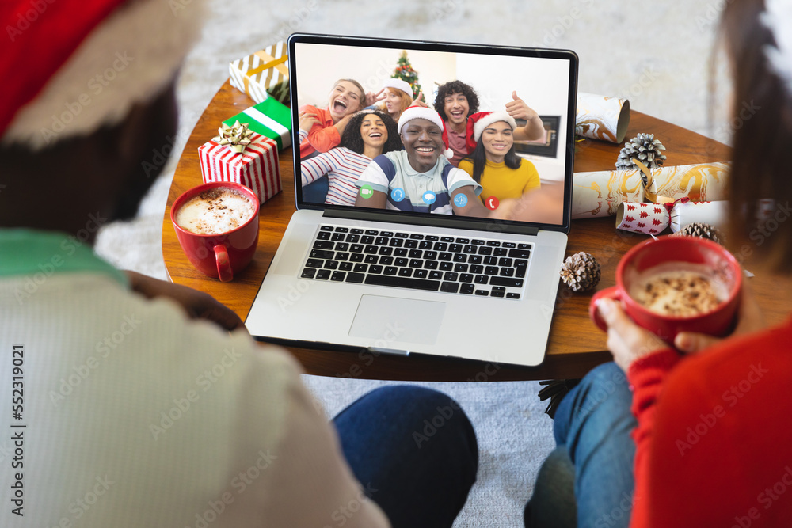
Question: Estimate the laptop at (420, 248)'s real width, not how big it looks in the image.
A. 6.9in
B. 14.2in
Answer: B.

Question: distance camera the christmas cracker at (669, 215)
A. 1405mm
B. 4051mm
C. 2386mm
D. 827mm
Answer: A.

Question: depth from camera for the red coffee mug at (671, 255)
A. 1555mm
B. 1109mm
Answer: B.

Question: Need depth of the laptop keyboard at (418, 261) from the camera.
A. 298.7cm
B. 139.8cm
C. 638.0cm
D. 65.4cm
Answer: B.

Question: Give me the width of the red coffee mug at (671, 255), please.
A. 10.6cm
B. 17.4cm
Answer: A.

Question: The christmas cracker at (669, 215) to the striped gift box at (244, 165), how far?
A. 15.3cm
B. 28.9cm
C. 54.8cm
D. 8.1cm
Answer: C.

